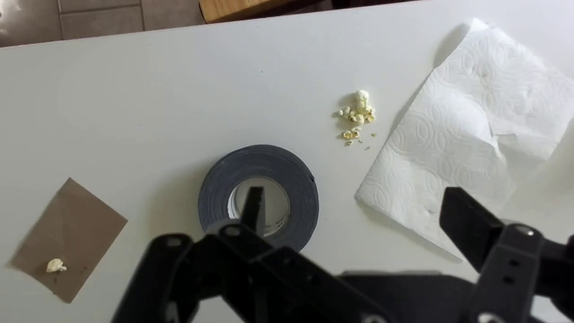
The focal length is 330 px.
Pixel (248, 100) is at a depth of 44.5 cm.
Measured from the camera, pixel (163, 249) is 10.3 cm away.
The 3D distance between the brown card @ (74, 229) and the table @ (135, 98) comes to 21.5 cm.
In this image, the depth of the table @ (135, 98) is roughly 45.6 cm.
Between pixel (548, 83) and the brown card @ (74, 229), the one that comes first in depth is pixel (548, 83).
